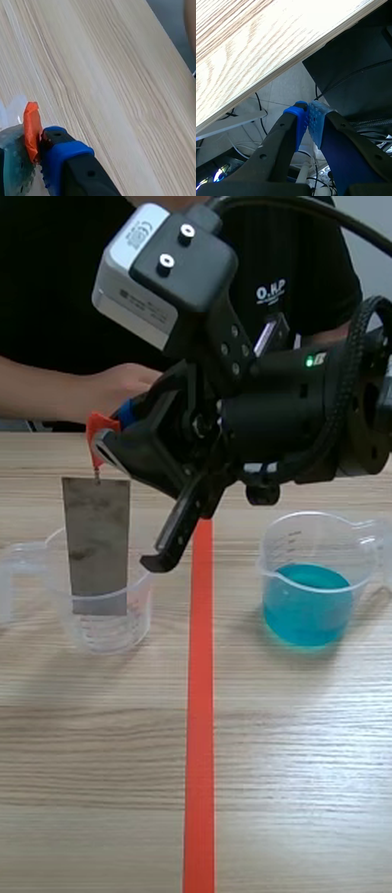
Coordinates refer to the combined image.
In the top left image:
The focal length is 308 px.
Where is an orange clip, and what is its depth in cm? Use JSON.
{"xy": [32, 131], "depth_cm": 11.9}
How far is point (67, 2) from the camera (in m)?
0.48
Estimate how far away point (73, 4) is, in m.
0.48
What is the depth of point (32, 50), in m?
0.41
